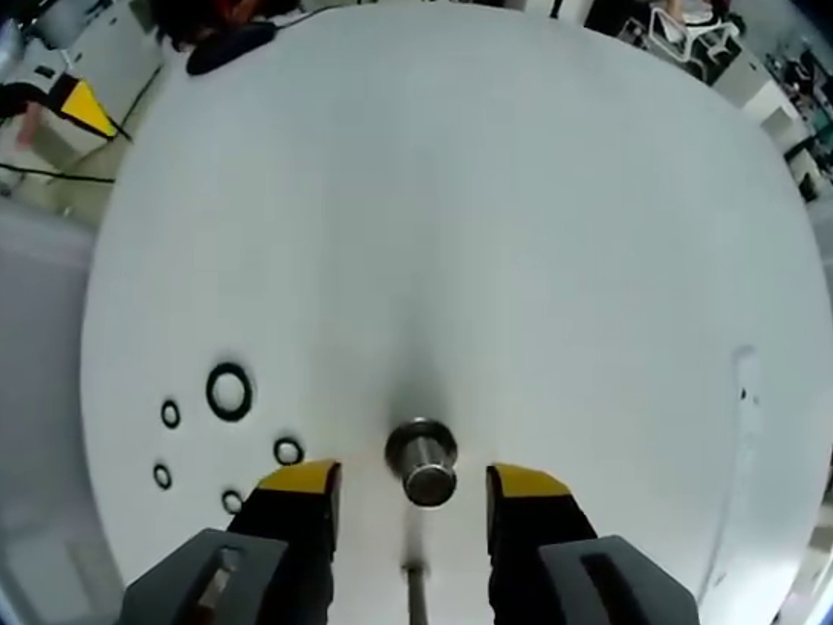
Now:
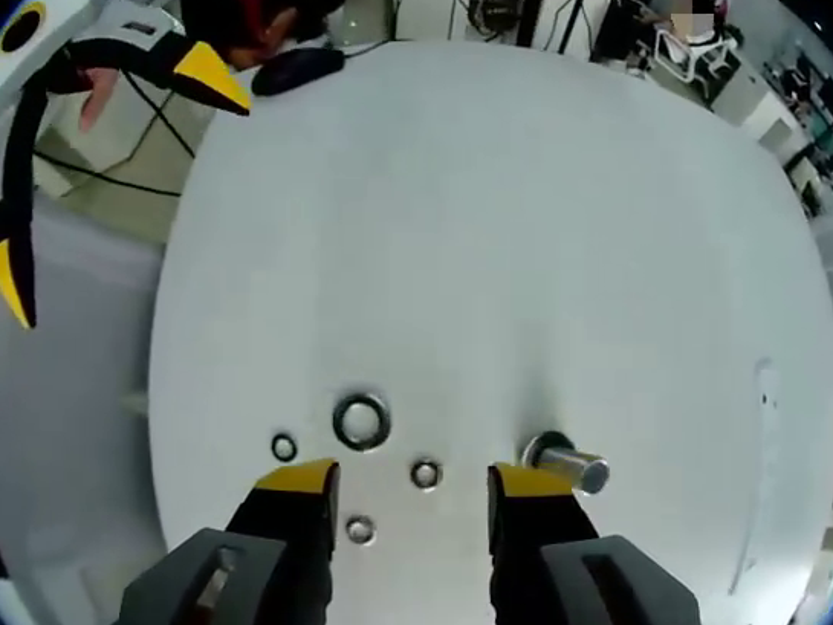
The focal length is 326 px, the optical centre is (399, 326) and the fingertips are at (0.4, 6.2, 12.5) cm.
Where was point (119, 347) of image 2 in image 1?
[61, 327]
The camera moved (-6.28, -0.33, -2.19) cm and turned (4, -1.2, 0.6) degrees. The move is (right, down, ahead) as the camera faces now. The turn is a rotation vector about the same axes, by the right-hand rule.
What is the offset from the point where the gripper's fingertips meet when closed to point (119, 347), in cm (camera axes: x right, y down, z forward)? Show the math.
Same point in image 1: (61, 327)
Lens distortion: too large to triangulate
Depth ≈ 19.4 cm
Right of the camera ≈ -23.0 cm
Down from the camera ≈ 1.7 cm
From the fingertips = (right, down, depth) − fingertips = (-23.0, 1.7, 19.4) − (0.4, 6.2, 12.5) = (-23.4, -4.5, 6.9) cm
Would the fingertips close on that exact spot? no
